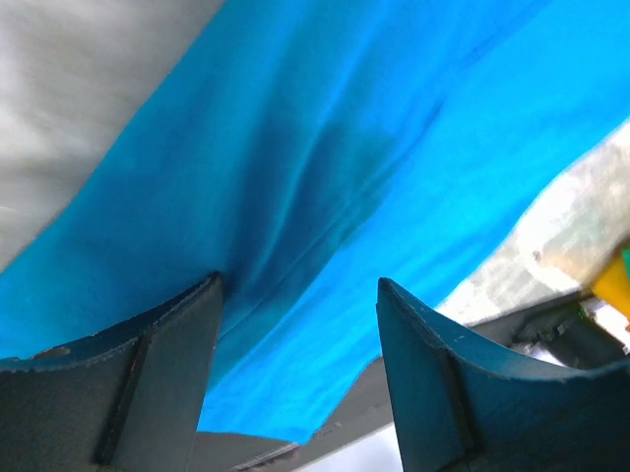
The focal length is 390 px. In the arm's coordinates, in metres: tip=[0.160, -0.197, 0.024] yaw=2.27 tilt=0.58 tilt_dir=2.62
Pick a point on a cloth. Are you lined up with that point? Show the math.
Cloth: pixel (331, 147)
Where the gripper would land: (285, 267)
Gap right in the picture ≈ 0.023 m
Gap up in the picture ≈ 0.046 m
Picture right, in the arm's axes = (cos(yaw), sin(yaw)) = (cos(2.27), sin(2.27)) = (-0.644, 0.765)
Picture up, in the arm's axes = (-sin(yaw), cos(yaw)) = (-0.765, -0.644)
Move = gap right × picture right + gap up × picture up = 0.023 × (-0.644, 0.765) + 0.046 × (-0.765, -0.644) = (-0.050, -0.012) m
Target = tip + move = (0.160, -0.197) + (-0.050, -0.012) = (0.110, -0.209) m
Length of the move = √((-0.050)² + (-0.012)²) = 0.051 m
Lined up (within 0.02 m)? 0.051 ≥ 0.02, so no
